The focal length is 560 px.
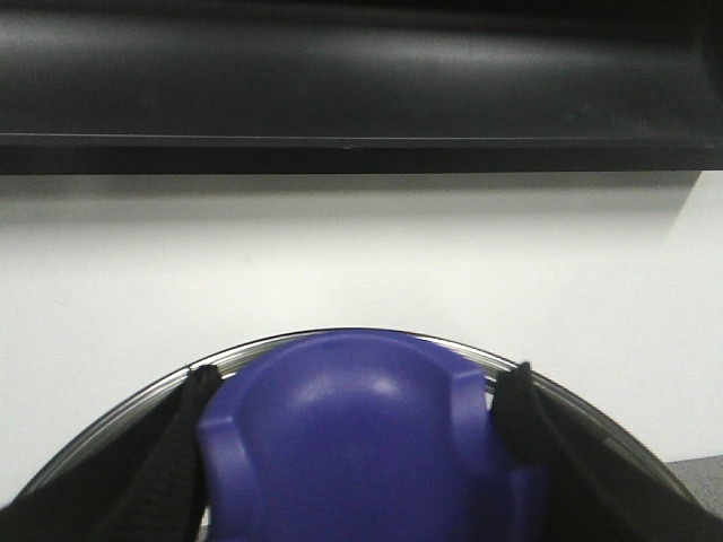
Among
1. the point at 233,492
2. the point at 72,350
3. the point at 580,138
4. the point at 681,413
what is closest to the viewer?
the point at 233,492

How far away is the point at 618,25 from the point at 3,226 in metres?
0.440

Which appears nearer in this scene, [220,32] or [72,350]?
[220,32]

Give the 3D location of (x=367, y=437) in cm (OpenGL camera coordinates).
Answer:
(0.1, -3.5, -10.2)

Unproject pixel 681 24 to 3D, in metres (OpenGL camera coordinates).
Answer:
(0.231, 0.162, -0.406)

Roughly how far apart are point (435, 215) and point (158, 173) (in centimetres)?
20.5

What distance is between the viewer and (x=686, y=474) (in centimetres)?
52.7

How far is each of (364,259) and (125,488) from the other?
35.8cm

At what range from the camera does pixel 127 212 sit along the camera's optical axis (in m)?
0.379

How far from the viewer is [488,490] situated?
9.1cm

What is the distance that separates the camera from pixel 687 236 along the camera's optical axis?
479 mm

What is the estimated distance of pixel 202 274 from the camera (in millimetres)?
402

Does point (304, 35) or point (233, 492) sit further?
point (304, 35)

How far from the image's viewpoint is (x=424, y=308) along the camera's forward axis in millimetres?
447

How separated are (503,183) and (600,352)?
0.183 meters

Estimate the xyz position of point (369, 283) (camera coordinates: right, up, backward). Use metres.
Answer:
(0.006, -0.027, -0.432)

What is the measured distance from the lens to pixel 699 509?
0.067 metres

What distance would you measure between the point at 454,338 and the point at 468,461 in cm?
37.0

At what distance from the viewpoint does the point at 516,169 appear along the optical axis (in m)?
0.364

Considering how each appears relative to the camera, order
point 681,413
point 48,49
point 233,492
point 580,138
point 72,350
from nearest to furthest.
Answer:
point 233,492, point 48,49, point 580,138, point 72,350, point 681,413

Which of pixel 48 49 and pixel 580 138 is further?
pixel 580 138

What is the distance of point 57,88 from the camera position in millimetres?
309

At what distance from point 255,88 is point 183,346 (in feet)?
0.646
